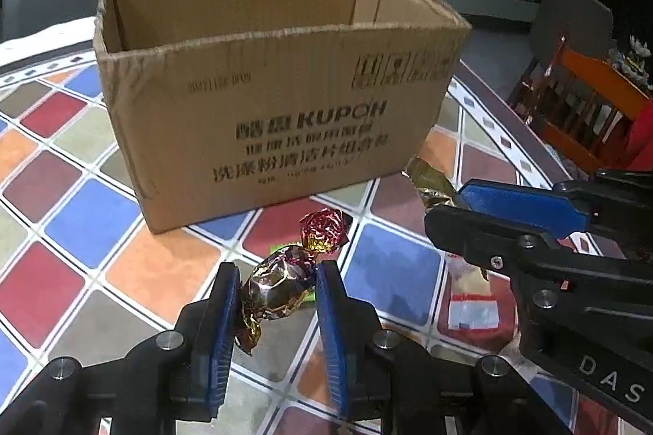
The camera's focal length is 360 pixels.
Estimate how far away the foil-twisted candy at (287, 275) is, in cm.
12.2
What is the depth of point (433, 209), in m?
0.134
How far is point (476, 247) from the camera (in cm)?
11.4
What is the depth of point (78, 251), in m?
0.241
